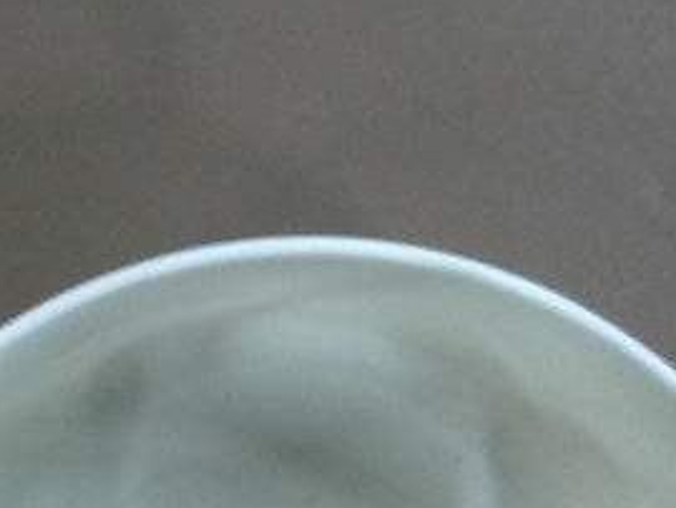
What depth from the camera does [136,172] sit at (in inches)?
6.51

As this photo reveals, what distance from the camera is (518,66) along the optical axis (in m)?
0.175

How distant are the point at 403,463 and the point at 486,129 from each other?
0.050 metres

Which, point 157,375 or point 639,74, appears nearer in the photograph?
point 157,375

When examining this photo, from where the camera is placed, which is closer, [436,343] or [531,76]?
[436,343]

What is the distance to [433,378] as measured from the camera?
0.519ft

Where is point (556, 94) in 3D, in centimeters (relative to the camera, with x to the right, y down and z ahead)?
(3.2, -2.4, 17.6)

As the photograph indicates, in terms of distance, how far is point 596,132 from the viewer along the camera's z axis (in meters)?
0.177

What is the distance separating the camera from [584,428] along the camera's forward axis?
0.154m

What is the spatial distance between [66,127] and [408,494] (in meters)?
0.070

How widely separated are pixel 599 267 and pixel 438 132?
0.031m

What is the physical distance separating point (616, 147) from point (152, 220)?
6.9cm

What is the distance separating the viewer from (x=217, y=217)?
6.61 inches

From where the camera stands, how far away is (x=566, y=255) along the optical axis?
177 millimetres

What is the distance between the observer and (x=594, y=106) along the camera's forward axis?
0.580ft

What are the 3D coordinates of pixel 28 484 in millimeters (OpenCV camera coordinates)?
(-41, 30, 153)

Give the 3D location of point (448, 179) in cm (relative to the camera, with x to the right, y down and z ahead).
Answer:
(1.6, -1.1, 17.3)

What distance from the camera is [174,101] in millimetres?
166

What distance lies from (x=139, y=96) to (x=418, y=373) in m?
0.055

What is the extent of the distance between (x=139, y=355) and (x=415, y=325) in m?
0.036
